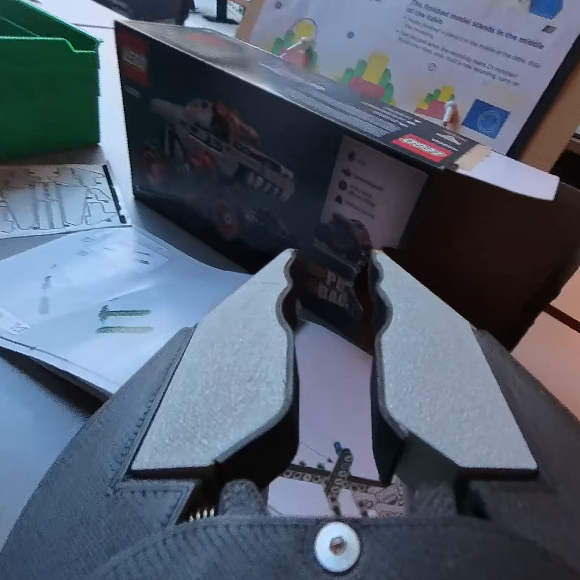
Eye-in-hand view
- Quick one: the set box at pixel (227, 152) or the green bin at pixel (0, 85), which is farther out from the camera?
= green bin
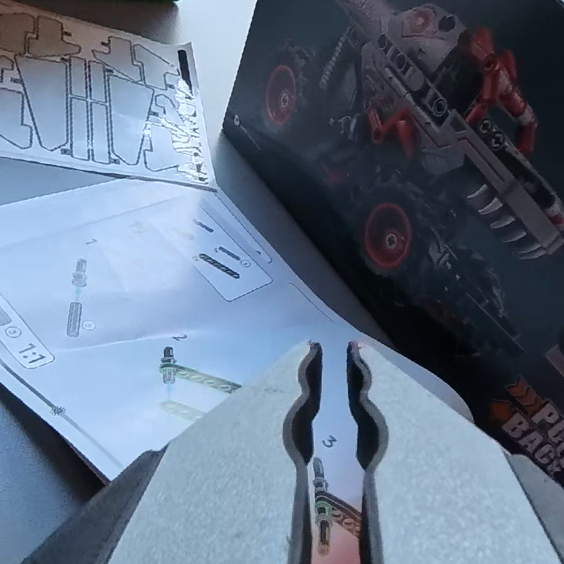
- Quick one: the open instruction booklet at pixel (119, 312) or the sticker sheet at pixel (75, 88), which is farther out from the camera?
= sticker sheet
